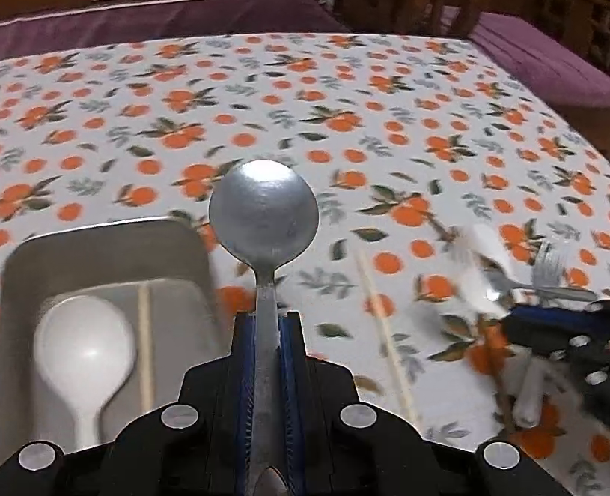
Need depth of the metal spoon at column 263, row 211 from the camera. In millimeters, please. The camera is separated from the metal spoon at column 263, row 211 by 155mm.
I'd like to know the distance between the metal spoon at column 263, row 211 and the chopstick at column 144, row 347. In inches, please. Measured in 3D, the distance from the metal spoon at column 263, row 211 to the chopstick at column 144, row 347 is 6.0in.
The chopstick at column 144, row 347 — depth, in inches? The camera is separated from the chopstick at column 144, row 347 by 10.2in.
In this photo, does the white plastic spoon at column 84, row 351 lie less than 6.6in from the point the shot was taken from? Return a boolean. false
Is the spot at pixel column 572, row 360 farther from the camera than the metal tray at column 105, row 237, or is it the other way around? Ranking the spot at pixel column 572, row 360 and the metal tray at column 105, row 237 by depth, the farther comes out as the metal tray at column 105, row 237.
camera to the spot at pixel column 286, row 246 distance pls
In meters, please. The distance between the lens and the spot at pixel column 286, row 246 is 0.156m.
